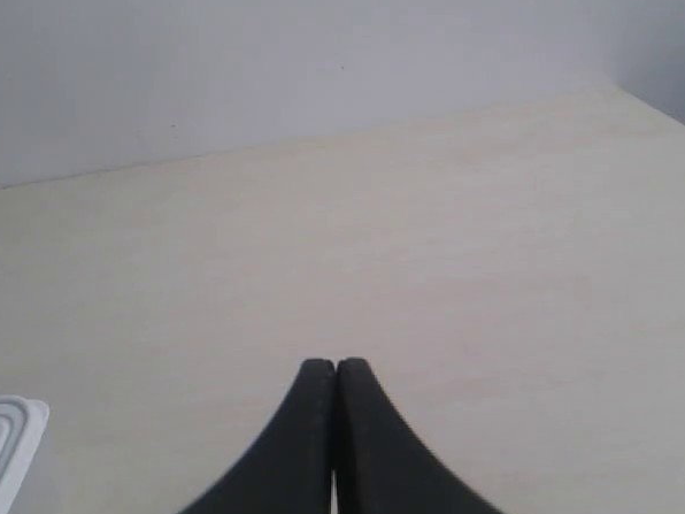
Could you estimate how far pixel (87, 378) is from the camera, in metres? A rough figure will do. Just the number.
0.39
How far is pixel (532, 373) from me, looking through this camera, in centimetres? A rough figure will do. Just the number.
34
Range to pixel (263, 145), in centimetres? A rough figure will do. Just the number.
67
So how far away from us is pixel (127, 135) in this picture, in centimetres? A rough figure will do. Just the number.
64
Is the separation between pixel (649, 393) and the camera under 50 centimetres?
Yes
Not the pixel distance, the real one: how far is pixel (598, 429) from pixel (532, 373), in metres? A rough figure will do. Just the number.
0.05
